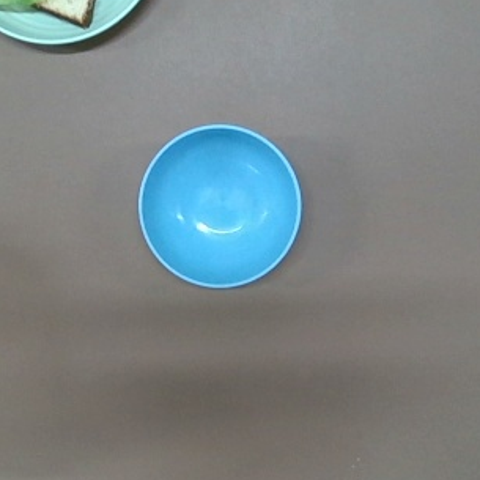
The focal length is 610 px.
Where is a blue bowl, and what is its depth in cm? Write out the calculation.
Position in the image: (219, 206)
Opposite edges: (139, 206), (301, 206)
Size in the image = 301 - 139 = 162 px
Actual size ~ 13.5 cm
Distance = focal length * actual size / size in the image = 610 * 13.5 / 162 = 50.8 cm
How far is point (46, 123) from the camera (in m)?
0.552
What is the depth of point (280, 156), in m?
0.494
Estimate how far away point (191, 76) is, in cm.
53.4
